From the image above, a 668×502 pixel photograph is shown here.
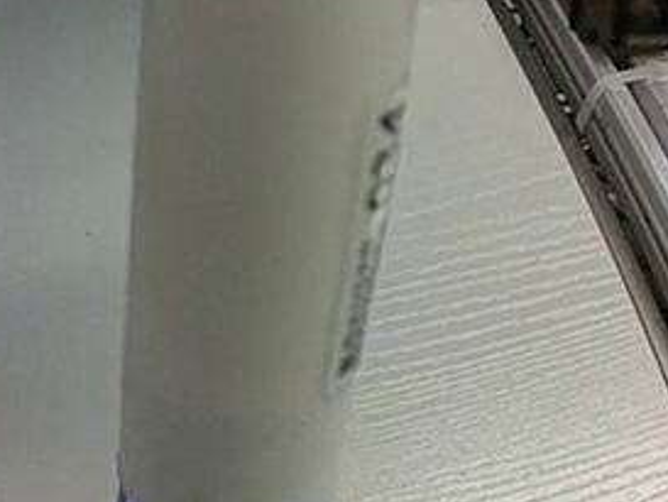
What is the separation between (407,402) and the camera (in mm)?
256

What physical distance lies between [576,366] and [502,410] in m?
0.030

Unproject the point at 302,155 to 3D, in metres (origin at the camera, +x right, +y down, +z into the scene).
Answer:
(-0.002, -0.005, 0.041)

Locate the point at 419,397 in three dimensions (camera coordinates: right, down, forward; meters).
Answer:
(0.027, 0.046, 0.257)

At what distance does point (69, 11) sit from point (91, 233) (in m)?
0.106

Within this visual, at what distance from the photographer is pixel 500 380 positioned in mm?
262

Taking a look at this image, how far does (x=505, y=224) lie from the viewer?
289 mm

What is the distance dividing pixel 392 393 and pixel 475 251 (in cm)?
5.9

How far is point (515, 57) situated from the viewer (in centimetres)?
32.6

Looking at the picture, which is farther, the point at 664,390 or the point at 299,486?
the point at 664,390

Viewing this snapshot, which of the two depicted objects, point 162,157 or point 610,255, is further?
point 610,255

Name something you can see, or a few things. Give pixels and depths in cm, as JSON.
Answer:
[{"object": "long white cap", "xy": [267, 175], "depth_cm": 4.2}]

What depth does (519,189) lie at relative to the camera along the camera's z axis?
29.6 cm

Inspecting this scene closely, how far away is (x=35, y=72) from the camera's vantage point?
0.301 metres

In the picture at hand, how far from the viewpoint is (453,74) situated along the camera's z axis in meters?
0.319

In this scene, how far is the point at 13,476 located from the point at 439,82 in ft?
0.683

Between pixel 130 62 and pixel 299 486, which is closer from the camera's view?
pixel 299 486

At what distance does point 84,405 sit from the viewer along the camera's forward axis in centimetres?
24.5
